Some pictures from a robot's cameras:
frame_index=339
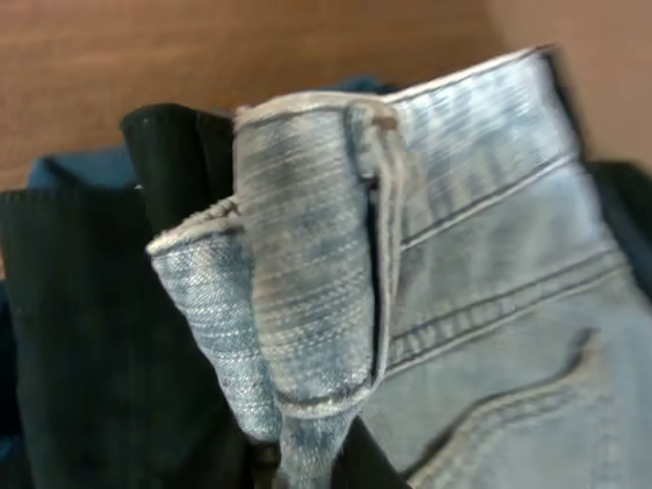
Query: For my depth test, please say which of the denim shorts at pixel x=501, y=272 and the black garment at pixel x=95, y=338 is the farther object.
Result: The denim shorts
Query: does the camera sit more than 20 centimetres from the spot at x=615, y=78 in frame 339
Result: Yes
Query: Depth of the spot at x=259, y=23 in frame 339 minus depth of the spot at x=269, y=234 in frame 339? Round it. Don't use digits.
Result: Fifteen centimetres
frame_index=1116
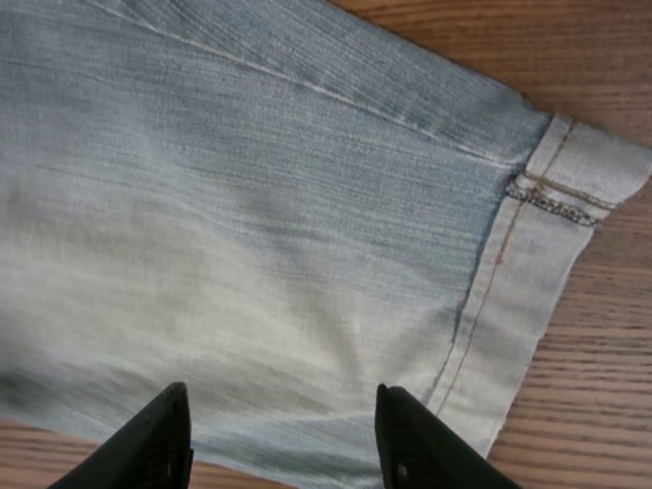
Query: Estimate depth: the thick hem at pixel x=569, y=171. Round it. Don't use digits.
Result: Seventeen centimetres
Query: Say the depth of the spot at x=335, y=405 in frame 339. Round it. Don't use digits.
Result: Seven centimetres
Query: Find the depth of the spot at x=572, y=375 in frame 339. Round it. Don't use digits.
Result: Eighteen centimetres
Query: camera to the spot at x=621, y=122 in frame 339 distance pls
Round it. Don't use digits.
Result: Twenty-eight centimetres
